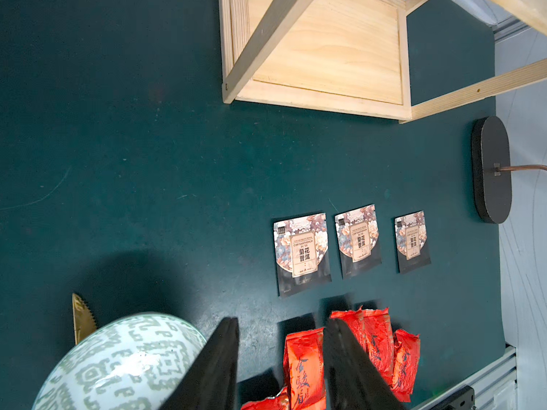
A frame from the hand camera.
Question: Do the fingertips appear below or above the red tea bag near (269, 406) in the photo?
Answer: above

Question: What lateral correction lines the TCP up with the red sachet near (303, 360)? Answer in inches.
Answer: 0.9in right

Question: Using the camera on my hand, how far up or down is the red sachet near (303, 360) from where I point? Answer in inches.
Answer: 8.0in down

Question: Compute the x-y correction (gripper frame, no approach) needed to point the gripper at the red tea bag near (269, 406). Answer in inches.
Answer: 0.6in left, 8.8in down

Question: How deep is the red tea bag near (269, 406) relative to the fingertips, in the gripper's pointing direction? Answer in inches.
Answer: 3.0in

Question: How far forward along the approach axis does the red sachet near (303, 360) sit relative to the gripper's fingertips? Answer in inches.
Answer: 4.4in

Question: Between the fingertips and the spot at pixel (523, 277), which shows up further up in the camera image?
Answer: the spot at pixel (523, 277)

